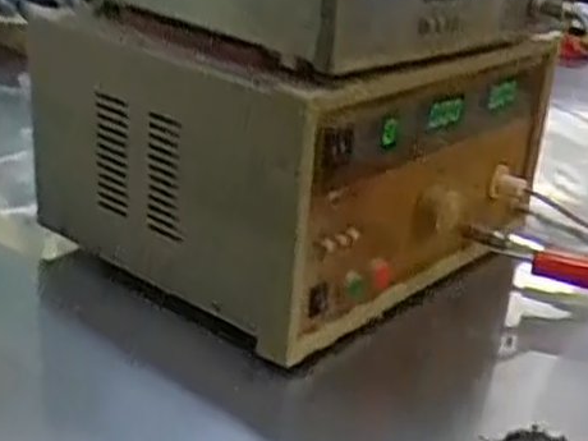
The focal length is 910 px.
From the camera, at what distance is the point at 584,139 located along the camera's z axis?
3.232 feet

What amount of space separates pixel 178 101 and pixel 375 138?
0.123 m

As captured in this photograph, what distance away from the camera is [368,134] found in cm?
56.6

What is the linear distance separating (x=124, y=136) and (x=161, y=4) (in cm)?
11.1

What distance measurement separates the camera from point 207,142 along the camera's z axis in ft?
1.865

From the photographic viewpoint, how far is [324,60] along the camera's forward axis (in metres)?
0.505

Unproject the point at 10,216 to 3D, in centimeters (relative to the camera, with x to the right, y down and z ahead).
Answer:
(-21.9, -0.3, 72.7)

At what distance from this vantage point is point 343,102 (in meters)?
0.520

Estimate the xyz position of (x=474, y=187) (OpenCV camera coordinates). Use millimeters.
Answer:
(150, -28, 753)

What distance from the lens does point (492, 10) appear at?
600 mm

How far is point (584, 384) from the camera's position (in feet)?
1.940

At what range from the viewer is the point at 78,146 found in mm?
636

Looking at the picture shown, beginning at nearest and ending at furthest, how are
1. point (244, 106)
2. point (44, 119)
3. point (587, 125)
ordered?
point (244, 106) → point (44, 119) → point (587, 125)

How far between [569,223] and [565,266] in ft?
0.241

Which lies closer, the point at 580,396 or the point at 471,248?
the point at 580,396

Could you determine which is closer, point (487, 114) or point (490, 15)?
point (490, 15)

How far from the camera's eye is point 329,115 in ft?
1.678

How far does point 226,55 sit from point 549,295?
305mm

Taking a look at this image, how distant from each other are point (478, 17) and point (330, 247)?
0.185 metres

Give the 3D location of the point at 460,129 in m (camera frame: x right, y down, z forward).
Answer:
(0.120, -0.065, 0.651)

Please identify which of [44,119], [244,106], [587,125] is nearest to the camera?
[244,106]

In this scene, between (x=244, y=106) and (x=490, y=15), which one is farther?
(x=490, y=15)
